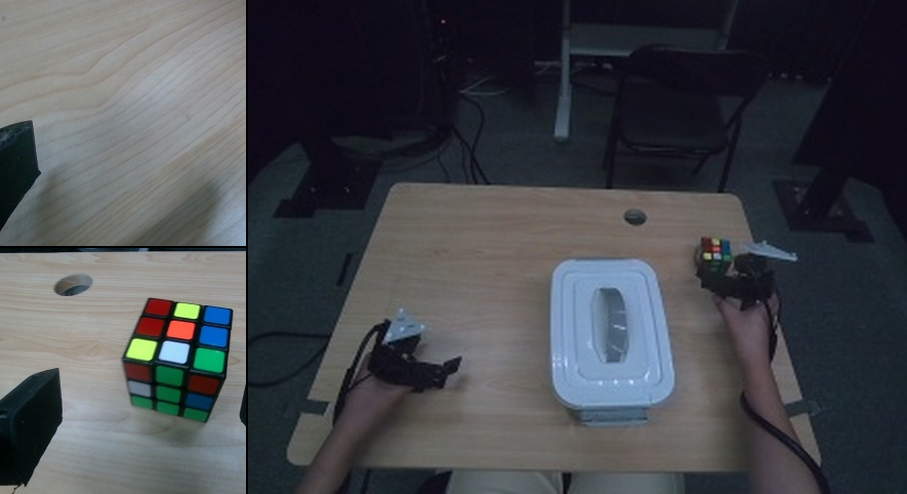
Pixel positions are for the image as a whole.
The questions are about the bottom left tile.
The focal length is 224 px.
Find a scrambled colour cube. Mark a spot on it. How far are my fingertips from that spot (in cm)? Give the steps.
Where the fingertips would meet: pixel (146, 383), depth ≈ 11.2 cm
Scrambled colour cube: pixel (176, 365), depth ≈ 11.5 cm
Forward = object depth - fingertip depth = 11.5 - 11.2 = 0.3 cm
Right of the fingertips ≈ 1.6 cm
Down from the fingertips ≈ -0.9 cm
Straight-line distance = √(forward² + right² + down²) = √(0.3² + 1.6² + (-0.9)²) = 1.9 cm
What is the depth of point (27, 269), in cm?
32.3
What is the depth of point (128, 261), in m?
0.301
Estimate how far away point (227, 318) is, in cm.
13.3
